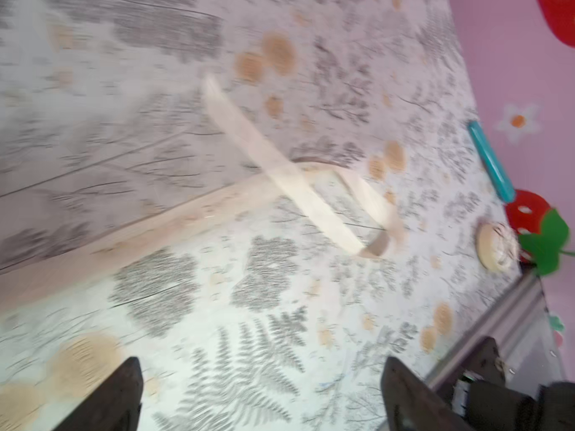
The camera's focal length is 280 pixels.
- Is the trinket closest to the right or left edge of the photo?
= right
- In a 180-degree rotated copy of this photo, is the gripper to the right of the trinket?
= yes
